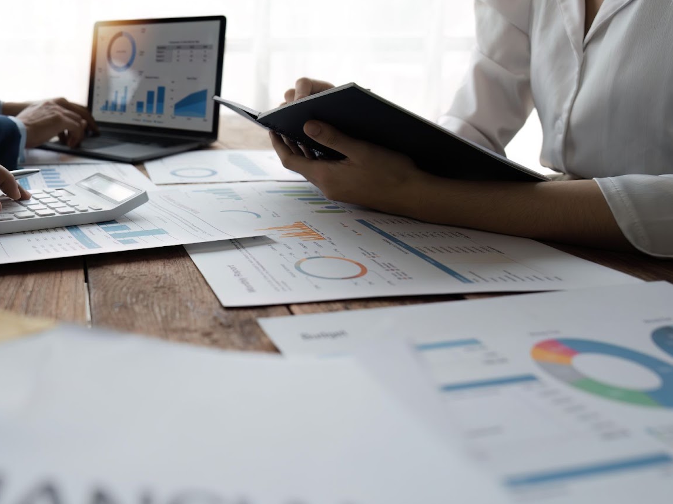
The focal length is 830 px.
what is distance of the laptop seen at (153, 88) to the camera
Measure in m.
1.079
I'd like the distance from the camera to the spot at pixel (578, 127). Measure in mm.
798
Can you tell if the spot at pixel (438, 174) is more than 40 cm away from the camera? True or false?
true
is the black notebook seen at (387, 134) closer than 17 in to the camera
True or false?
false
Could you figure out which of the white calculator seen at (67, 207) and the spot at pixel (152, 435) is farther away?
white calculator seen at (67, 207)
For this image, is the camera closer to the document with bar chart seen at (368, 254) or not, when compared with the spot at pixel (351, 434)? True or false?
false
